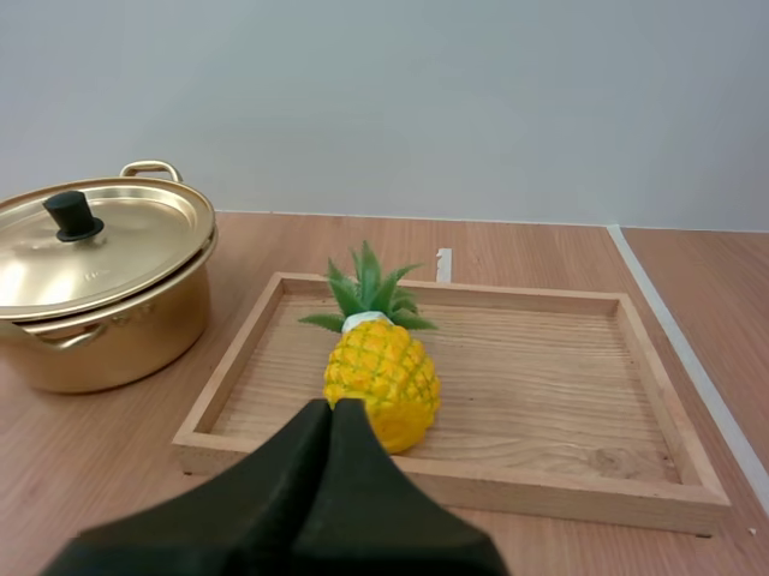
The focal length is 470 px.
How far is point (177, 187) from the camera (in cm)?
35.9
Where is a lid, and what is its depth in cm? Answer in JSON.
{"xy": [87, 243], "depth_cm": 29.1}
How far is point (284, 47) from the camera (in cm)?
39.8
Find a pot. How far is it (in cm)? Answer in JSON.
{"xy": [105, 300], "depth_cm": 24.9}
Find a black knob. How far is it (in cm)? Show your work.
Location: (67, 209)
Opposite edges: (64, 192), (83, 237)
Span in the image = √((83 − 64)² + (237 − 192)²) = 49 px
True span ≈ 3.0 cm
Distance from the camera = focal length × true span / span in the image = 470 × 3.0 / 49 = 28.8 cm
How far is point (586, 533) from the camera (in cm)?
21.5
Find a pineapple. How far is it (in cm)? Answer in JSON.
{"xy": [380, 366], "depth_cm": 21.4}
